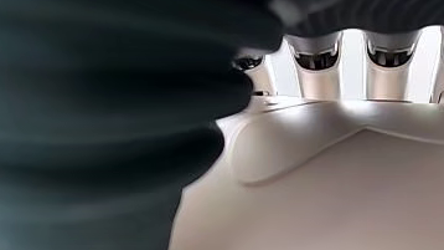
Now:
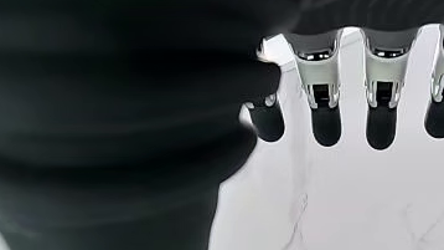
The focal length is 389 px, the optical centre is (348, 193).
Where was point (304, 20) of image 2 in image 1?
on the gripper
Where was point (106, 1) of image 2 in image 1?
on the gripper
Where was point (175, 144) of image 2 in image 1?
on the gripper
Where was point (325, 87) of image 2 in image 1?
moved
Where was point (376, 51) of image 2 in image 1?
on the gripper
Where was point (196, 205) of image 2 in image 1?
on the gripper
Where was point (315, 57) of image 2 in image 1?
on the gripper
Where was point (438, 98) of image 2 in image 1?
on the gripper
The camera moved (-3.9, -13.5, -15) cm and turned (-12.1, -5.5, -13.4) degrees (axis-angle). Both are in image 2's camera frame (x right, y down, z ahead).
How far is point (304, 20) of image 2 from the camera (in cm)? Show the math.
Match in image 1: it moves with the camera, so can't triangulate
Estimated depth ≈ 8.6 cm
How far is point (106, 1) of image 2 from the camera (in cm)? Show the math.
Match in image 1: it moves with the camera, so can't triangulate
Estimated depth ≈ 4.5 cm
